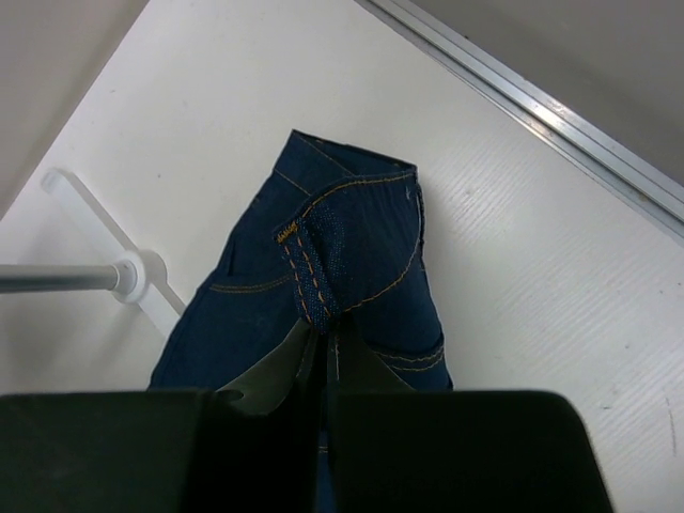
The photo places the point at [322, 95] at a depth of 40 centimeters.
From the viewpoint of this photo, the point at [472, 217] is 34 centimeters away.
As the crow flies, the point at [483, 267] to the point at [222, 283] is 24 centimeters.
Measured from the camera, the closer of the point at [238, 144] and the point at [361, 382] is the point at [361, 382].
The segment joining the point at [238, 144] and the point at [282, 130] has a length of 5 centimeters.
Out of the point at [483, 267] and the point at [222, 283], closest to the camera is the point at [483, 267].
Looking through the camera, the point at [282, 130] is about 41 centimeters away.
